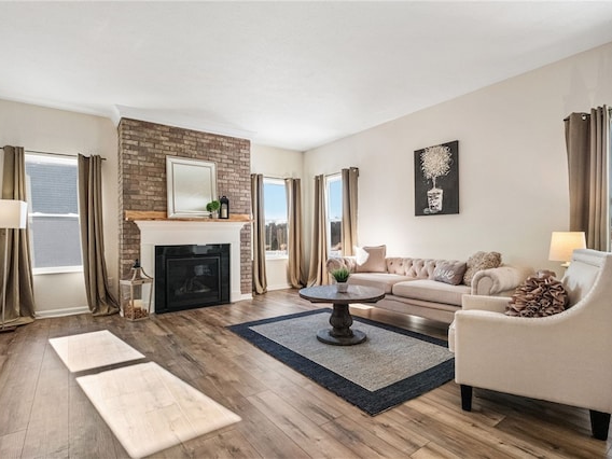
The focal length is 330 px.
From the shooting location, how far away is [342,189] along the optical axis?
20.3 ft

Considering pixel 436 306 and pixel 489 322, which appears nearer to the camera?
pixel 489 322

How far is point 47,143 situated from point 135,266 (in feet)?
7.04

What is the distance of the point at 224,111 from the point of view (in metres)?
4.88

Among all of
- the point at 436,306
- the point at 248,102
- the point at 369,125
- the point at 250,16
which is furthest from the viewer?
the point at 369,125

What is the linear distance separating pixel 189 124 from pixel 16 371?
387 centimetres

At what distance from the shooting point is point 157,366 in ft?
9.34

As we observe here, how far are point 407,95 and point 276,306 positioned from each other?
141 inches

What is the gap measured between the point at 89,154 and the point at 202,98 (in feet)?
6.56

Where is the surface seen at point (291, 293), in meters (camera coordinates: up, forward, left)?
(-1.22, 6.30, 0.28)

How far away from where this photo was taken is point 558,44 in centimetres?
328

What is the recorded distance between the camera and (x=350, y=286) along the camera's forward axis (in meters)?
3.87

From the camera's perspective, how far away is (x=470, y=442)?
1.81 metres

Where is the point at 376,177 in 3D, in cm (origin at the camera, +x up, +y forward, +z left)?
(90, 572, -122)

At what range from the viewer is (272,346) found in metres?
3.33

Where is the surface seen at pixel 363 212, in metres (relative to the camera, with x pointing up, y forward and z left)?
(0.30, 5.96, -1.03)

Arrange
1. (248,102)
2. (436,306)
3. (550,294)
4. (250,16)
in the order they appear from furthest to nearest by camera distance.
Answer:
(248,102) → (436,306) → (250,16) → (550,294)

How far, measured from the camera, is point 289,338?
356 cm

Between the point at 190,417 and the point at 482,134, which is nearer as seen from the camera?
the point at 190,417

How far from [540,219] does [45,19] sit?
5.15 meters

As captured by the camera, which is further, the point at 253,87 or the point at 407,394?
the point at 253,87

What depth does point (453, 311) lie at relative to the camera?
361 centimetres

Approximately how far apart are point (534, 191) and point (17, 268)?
252 inches
